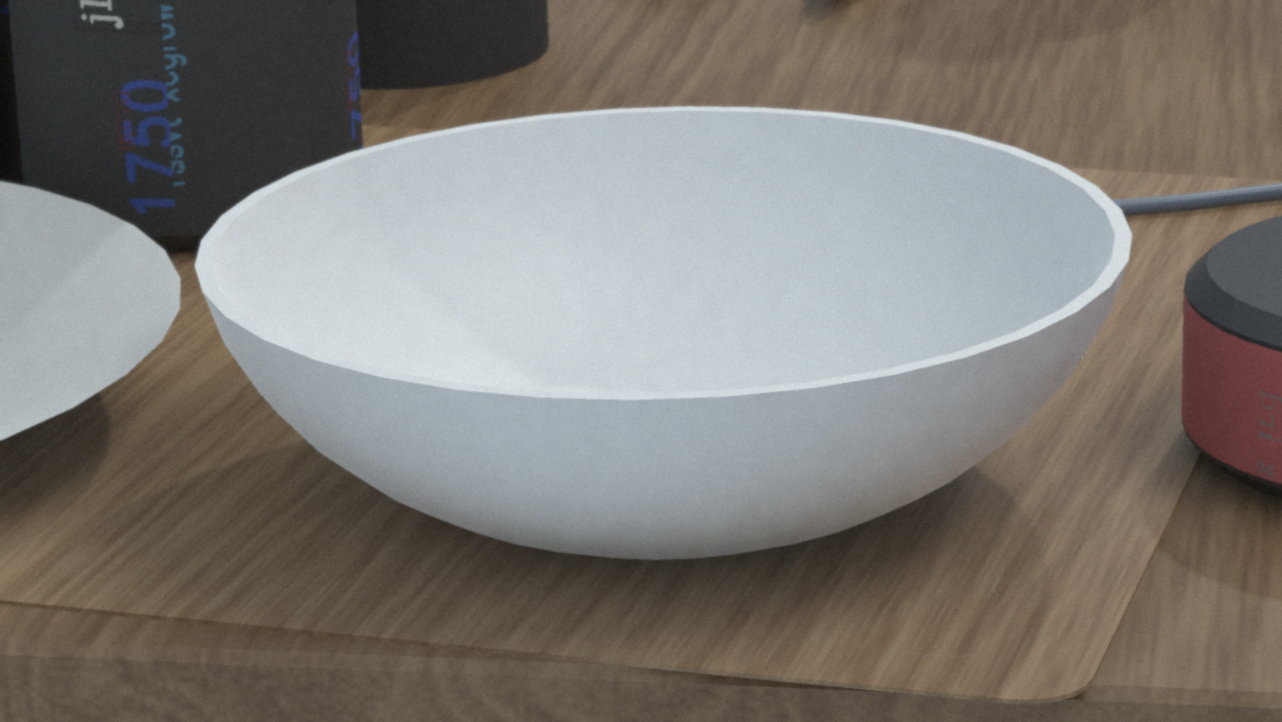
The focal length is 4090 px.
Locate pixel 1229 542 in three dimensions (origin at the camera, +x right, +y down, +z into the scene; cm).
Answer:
(10.5, 3.2, 72.7)

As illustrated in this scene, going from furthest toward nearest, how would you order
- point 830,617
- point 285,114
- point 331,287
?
point 285,114 > point 331,287 > point 830,617

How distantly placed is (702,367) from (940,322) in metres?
0.049

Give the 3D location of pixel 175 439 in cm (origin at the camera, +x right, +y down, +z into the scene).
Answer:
(-9.0, 1.5, 78.9)

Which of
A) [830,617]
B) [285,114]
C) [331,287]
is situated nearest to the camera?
[830,617]

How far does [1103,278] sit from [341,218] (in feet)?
0.524

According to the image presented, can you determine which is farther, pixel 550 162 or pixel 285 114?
pixel 285 114

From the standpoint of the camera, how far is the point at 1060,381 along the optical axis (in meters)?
0.716

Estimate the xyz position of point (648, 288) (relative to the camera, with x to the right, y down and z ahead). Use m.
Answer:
(0.002, -0.014, 0.814)

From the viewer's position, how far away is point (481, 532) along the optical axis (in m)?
0.719

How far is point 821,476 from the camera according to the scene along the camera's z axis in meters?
0.683

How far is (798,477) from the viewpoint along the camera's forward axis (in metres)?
0.681

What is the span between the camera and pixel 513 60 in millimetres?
1031

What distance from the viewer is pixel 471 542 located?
73.5 centimetres

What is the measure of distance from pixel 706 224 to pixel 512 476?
5.84 inches

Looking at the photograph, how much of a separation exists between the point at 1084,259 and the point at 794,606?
0.098m

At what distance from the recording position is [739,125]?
82.0 centimetres

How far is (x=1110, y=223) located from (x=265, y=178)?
223 mm

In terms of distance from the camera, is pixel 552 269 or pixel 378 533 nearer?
pixel 378 533

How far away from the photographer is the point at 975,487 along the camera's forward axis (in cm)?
75.4

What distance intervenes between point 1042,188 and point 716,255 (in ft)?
0.239

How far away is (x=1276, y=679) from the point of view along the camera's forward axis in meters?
0.672
